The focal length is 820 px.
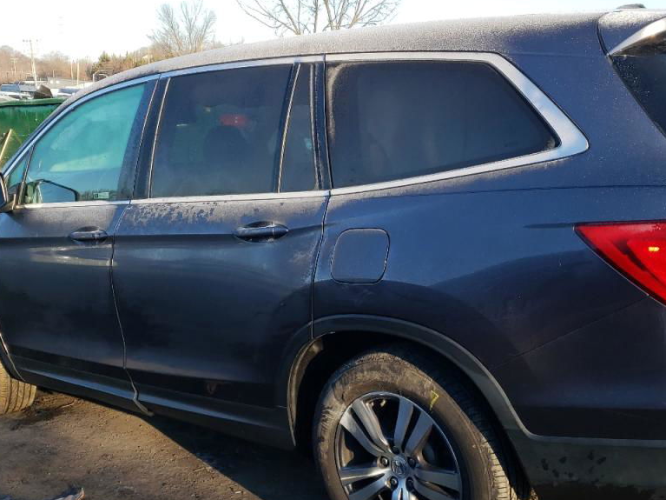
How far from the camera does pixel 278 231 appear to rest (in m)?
3.04

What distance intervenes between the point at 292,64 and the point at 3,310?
2145 millimetres

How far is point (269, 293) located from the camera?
3047 mm

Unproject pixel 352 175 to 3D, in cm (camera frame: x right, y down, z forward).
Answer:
(7, -27, 296)

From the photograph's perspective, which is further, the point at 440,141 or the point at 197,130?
the point at 197,130

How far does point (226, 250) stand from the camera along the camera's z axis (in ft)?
10.5

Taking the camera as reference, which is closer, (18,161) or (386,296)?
(386,296)

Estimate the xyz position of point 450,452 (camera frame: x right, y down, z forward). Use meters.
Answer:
(0.39, 0.68, 2.72)

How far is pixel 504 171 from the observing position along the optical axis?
2.55 m

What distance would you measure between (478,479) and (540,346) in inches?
20.6

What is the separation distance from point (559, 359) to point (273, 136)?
1.46 metres

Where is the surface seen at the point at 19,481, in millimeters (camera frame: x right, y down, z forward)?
(-1466, 1083, 3863)

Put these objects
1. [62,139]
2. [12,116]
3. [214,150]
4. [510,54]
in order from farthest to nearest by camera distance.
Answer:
[12,116] → [62,139] → [214,150] → [510,54]

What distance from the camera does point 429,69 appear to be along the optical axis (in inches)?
112

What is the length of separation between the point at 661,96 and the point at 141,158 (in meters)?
2.23

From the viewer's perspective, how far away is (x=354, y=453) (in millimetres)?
3021

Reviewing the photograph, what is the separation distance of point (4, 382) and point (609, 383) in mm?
3462

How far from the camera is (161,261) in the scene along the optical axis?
3.43 metres

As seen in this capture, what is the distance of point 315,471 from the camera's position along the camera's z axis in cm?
385

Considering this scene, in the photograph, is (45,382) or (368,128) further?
(45,382)

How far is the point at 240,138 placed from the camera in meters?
3.37

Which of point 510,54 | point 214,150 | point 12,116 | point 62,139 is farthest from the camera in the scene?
point 12,116

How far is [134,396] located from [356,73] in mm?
1802
